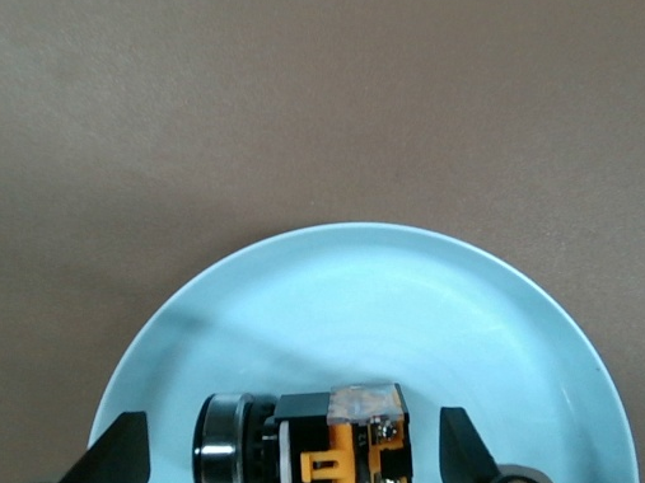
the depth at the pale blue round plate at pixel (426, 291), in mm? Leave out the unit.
179

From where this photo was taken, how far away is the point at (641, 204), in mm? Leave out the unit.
180

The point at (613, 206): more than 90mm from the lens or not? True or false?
True

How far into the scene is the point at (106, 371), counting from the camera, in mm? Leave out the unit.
184

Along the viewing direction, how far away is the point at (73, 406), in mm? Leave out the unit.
185

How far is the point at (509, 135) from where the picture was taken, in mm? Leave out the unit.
181

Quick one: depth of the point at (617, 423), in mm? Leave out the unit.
164

